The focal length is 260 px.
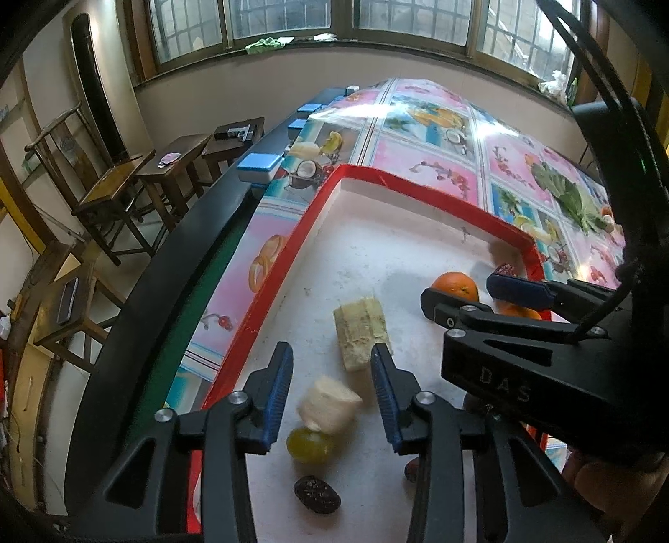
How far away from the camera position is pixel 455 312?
12.0 cm

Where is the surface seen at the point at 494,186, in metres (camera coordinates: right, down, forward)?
(0.194, -0.115, 0.248)

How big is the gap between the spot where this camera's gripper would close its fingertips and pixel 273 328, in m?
0.047

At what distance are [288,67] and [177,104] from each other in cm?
73.0

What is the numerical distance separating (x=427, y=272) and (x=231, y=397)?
159 millimetres

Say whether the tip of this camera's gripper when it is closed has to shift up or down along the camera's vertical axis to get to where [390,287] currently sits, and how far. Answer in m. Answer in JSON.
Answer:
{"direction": "up", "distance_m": 0.031}

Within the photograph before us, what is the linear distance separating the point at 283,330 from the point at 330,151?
18.7cm

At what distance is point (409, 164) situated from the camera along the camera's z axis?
0.245 m

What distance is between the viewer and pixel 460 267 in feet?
0.623

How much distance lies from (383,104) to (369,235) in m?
0.222

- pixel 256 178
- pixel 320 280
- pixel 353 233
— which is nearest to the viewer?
pixel 320 280

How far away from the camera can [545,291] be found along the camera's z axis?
0.387 ft

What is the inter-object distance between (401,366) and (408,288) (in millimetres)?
57

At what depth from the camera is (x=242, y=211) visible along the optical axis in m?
0.232

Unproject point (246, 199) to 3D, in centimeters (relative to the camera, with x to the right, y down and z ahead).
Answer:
(-8.6, -8.3, 24.0)

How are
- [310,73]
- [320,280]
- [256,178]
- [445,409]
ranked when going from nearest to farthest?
[445,409]
[320,280]
[256,178]
[310,73]

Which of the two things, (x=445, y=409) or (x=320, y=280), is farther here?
(x=320, y=280)

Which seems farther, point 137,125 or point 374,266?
point 137,125

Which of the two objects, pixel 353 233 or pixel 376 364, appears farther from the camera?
pixel 353 233

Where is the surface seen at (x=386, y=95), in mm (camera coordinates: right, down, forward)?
(80, -277, 301)

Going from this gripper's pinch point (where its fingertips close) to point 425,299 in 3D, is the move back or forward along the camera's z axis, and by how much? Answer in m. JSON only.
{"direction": "forward", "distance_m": 0.022}

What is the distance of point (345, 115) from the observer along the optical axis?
262mm

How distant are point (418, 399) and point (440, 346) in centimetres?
9.3

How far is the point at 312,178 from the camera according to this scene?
231 mm

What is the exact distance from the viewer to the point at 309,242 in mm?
190

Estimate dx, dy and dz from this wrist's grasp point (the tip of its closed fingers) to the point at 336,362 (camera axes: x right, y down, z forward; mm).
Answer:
(3, 13, 19)

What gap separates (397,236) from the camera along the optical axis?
0.201m
